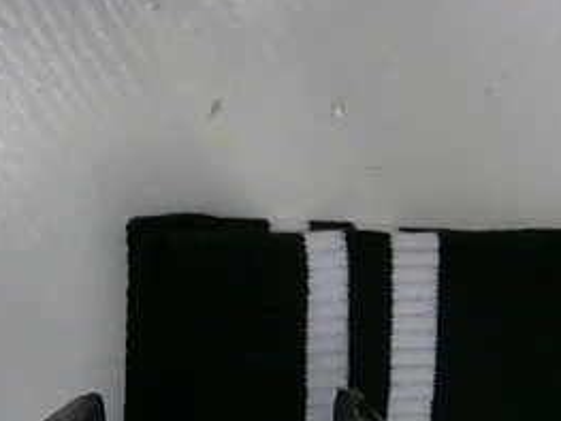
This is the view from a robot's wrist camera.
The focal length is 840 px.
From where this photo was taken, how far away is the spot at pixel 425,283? 17.3 centimeters or so.
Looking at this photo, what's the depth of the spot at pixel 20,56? That's 16.1 centimeters.
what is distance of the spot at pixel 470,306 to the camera Around 17.7 centimeters.
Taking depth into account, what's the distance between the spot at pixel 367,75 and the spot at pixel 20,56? The distance is about 6.7 centimeters.
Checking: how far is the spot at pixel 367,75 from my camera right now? Roughly 17.2 centimeters from the viewpoint.
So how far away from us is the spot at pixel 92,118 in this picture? Its depth is about 16.5 centimeters.
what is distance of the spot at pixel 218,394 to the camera Maybe 16.2 centimeters.
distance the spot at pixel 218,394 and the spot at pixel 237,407 Estimated: 0.5 centimeters.
